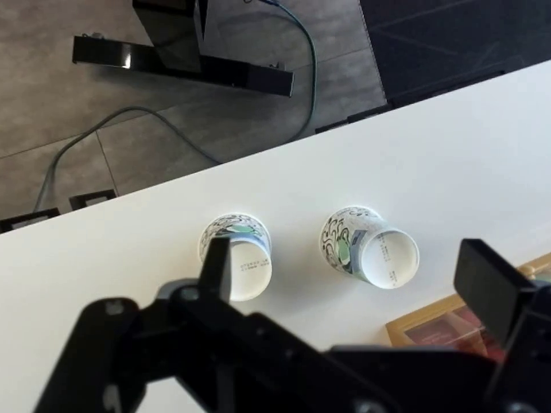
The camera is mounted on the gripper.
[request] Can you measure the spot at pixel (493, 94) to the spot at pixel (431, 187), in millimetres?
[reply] approx 138 mm
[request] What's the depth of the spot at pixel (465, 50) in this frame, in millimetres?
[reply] That's 1407 mm.
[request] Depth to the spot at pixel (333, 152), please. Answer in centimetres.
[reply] It's roughly 51 cm from the lens.
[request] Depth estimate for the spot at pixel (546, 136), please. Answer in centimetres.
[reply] About 55 cm.
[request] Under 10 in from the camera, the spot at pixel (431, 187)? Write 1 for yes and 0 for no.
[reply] 0
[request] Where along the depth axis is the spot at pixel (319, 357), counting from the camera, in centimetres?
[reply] 8 cm or so.
